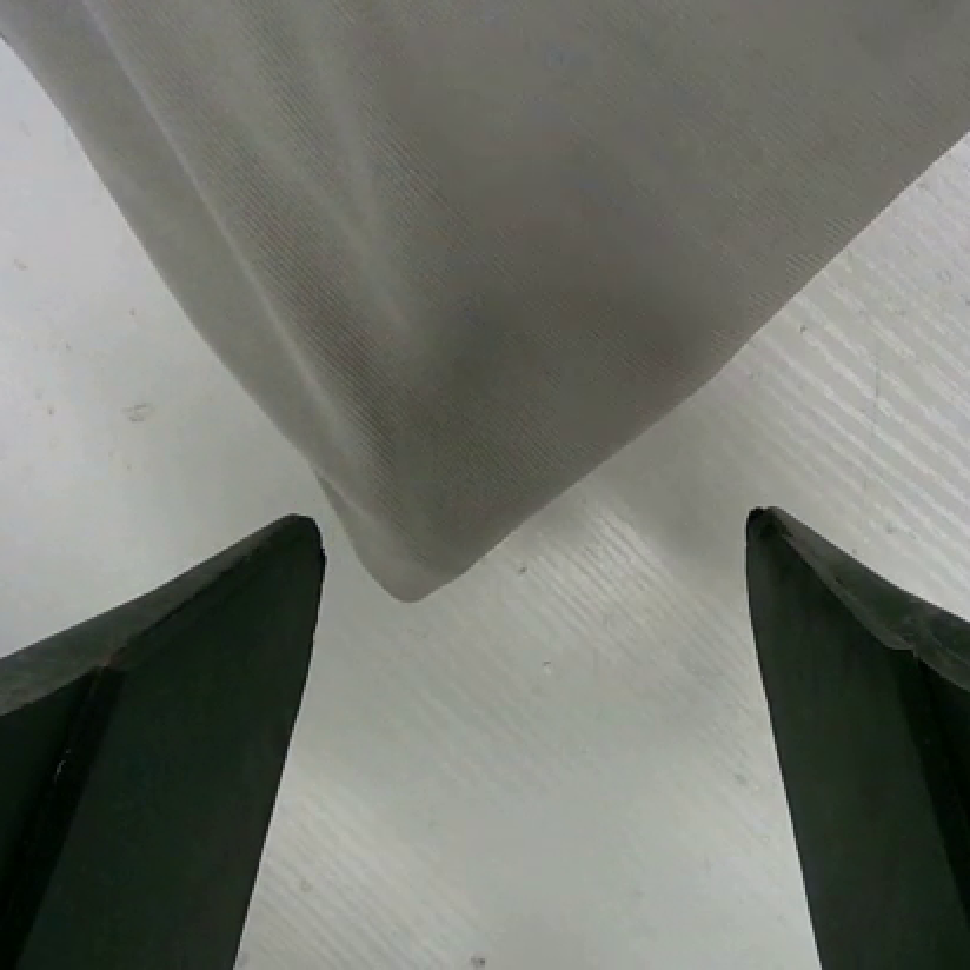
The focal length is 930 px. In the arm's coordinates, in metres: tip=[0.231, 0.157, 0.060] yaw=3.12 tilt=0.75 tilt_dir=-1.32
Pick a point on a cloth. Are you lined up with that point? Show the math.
Cloth: pixel (474, 133)
Where the gripper would land if it went straight down: (584, 480)
Offset right in the picture ~ -0.019 m
Offset up in the picture ~ 0.067 m
Picture right, in the arm's axes = (cos(yaw), sin(yaw)) = (cos(3.12), sin(3.12)) = (-1.000, 0.022)
Picture up, in the arm's axes = (-sin(yaw), cos(yaw)) = (-0.022, -1.000)
Move = offset right * picture right + offset up * picture up = -0.019 * (-1.000, 0.022) + 0.067 * (-0.022, -1.000) = (0.018, -0.067) m
Goal = tip + move = (0.231, 0.157) + (0.018, -0.067) = (0.249, 0.090) m
Distance to move = sqrt(0.018**2 + (-0.067)**2) = 0.069 m
Lined up (within 0.02 m)? 0.069 >= 0.02, so no
